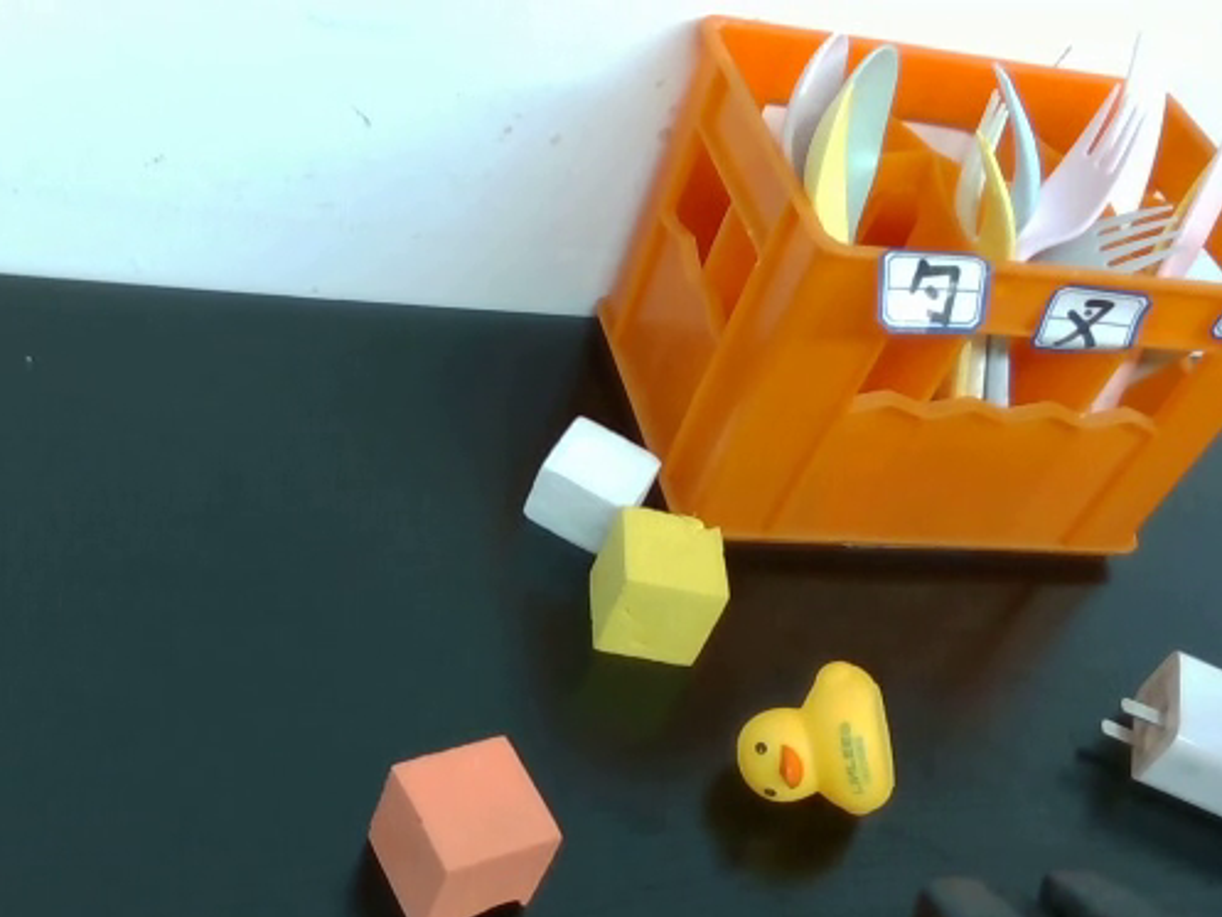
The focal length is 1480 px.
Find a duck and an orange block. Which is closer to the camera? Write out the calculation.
Duck: at (824, 748), depth ≈ 48.2 cm
Orange block: at (463, 834), depth ≈ 41.2 cm
Comparison: 41.2 < 48.2
Closer to the camera: orange block
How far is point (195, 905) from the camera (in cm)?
41.9
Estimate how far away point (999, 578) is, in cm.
61.7
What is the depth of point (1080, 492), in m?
0.598
